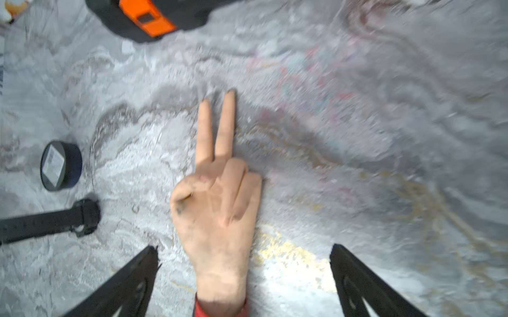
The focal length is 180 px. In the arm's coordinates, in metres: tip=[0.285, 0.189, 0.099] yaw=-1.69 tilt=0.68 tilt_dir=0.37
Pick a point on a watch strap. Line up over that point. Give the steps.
Watch strap: pixel (49, 222)
Where the gripper would land: (279, 220)
Gap right in the picture: about -0.293 m
Gap up in the picture: about -0.017 m
Picture right, in the arm's axes = (cos(yaw), sin(yaw)) = (cos(-1.69), sin(-1.69)) = (-0.119, -0.993)
Picture up, in the arm's axes = (-sin(yaw), cos(yaw)) = (0.993, -0.119)
Move = gap right * picture right + gap up * picture up = -0.293 * (-0.119, -0.993) + (-0.017) * (0.993, -0.119) = (0.018, 0.293) m
New position = tip + move = (0.285, 0.189) + (0.018, 0.293) = (0.303, 0.482) m
Distance to move = sqrt(0.018^2 + 0.293^2) = 0.294 m
Lined up before moving (within 0.02 m)? 0.294 >= 0.02, so no
